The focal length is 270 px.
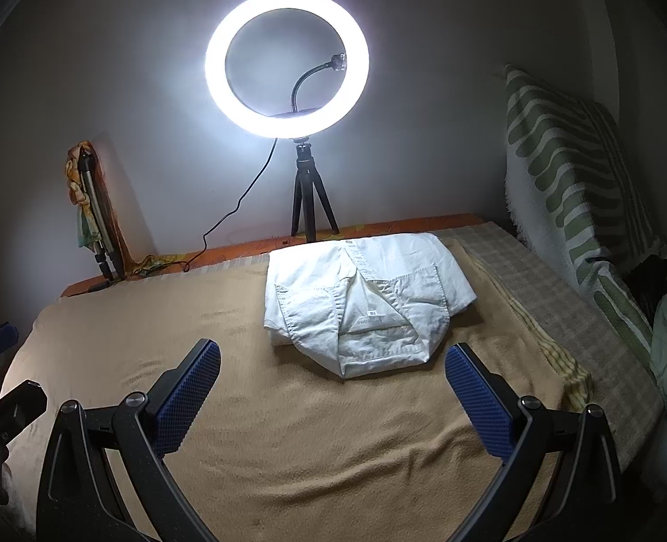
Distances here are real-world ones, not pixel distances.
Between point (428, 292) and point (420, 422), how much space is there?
15.9 cm

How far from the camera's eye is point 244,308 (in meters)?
0.38

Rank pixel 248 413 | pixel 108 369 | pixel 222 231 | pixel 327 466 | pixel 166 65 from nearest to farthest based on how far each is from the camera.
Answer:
pixel 327 466, pixel 248 413, pixel 108 369, pixel 166 65, pixel 222 231

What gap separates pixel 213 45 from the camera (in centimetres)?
28.3

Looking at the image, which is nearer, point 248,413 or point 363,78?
point 248,413

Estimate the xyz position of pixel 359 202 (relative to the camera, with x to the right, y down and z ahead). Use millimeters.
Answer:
(56, -145, 568)

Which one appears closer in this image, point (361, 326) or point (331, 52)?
point (361, 326)

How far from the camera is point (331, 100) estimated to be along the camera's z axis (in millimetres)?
360

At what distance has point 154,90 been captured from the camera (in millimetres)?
355

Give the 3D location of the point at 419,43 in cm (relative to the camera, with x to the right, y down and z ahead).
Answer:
(17.6, -45.8, 38.5)

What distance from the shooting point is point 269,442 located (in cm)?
21.6

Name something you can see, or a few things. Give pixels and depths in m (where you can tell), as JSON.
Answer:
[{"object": "white shirt", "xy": [365, 296], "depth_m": 0.334}, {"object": "ring light", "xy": [287, 66]}]

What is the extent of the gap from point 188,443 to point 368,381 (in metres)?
0.20

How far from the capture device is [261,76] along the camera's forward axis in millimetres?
360

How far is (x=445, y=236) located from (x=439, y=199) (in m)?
0.12

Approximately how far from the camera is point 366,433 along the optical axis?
0.22 metres

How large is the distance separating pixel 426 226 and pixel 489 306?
277 millimetres

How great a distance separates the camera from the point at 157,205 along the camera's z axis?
0.49 metres
